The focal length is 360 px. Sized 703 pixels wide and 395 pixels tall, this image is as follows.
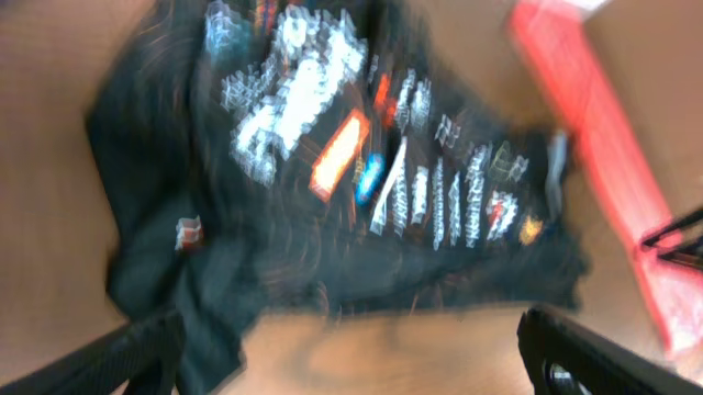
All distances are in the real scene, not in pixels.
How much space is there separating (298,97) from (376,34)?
17.5 cm

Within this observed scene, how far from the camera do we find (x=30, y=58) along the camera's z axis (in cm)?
27.3

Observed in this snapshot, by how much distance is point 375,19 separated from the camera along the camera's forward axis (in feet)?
1.61

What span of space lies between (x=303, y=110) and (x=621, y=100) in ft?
2.50

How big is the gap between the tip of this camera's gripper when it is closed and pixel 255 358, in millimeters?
220

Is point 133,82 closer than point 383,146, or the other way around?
point 133,82

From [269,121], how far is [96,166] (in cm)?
15.1

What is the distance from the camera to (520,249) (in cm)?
47.0

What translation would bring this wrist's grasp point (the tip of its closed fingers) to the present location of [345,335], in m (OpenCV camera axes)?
(-0.007, 0.090, 0.226)

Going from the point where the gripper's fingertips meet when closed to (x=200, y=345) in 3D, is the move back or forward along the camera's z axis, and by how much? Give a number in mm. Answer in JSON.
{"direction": "forward", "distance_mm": 166}

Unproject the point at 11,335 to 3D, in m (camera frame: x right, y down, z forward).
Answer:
(-0.212, 0.085, 0.219)

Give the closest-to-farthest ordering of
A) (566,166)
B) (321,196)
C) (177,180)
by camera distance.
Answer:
(177,180) → (321,196) → (566,166)

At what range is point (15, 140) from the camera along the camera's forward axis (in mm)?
252

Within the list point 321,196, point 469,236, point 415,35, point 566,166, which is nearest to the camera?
point 321,196

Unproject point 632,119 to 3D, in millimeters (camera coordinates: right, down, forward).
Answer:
(602, -171, 765)

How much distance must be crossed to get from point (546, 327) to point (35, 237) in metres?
0.30

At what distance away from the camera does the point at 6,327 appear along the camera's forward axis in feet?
0.72

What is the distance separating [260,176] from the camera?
0.33 m

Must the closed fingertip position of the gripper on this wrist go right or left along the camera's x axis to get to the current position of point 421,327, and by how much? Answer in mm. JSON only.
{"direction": "right", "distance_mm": 69}

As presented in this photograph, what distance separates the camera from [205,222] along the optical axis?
0.29 metres

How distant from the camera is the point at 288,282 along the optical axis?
0.31 m

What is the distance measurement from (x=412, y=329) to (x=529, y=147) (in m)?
0.37

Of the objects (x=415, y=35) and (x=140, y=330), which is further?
(x=415, y=35)

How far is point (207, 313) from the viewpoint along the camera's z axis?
10.56 inches

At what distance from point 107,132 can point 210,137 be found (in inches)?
3.06

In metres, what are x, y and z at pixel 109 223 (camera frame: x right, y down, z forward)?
(-0.182, 0.019, 0.262)

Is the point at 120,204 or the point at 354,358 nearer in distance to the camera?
the point at 120,204
